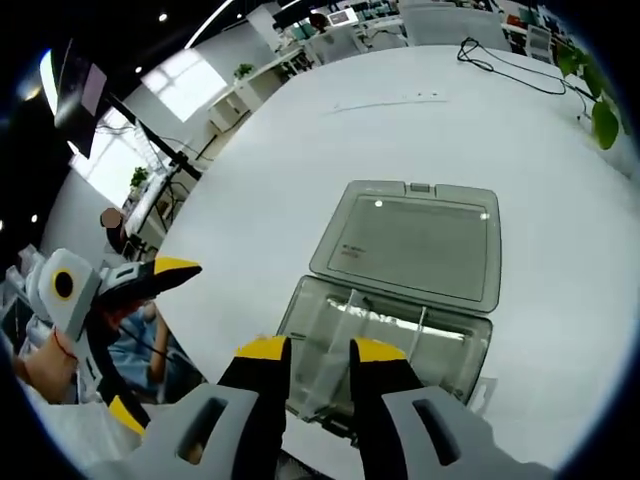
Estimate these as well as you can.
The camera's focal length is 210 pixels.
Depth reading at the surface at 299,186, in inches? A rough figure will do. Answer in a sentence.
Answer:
The surface at 299,186 sits about 13 in away.
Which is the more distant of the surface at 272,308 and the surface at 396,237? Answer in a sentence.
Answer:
I think the surface at 272,308.
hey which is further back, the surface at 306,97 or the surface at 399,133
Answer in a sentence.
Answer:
That would be the surface at 306,97.
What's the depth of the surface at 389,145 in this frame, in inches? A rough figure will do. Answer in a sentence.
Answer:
It's 11 in away.
